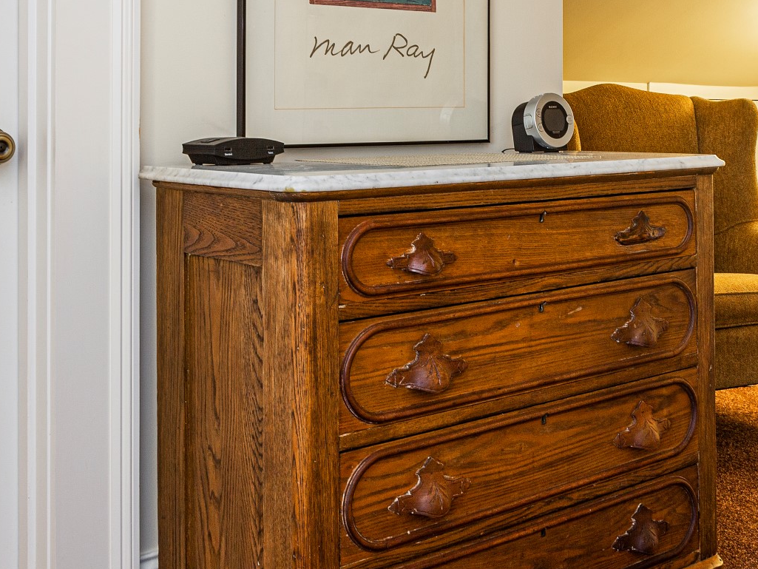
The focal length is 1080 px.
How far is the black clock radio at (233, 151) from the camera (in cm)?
171.7
